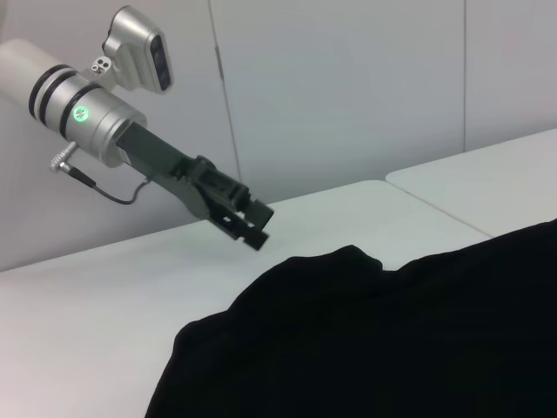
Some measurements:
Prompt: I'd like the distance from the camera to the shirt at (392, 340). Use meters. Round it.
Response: 0.44 m

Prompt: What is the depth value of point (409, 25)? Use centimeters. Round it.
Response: 80 cm

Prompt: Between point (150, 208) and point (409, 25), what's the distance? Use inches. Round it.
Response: 19 in

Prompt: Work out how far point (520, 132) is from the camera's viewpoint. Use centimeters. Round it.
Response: 92 cm

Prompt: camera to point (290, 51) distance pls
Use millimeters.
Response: 779 mm

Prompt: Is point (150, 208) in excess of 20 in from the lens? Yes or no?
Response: yes

